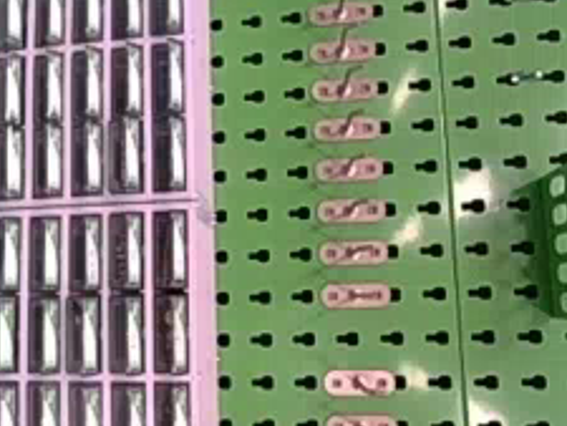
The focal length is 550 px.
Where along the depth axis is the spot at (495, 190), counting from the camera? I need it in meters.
0.671 m.
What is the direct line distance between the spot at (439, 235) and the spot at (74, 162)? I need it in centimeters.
41.8 cm.
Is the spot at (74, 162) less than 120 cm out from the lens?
Yes.
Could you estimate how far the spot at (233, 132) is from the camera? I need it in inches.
26.9 in.
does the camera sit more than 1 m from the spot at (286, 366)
No.
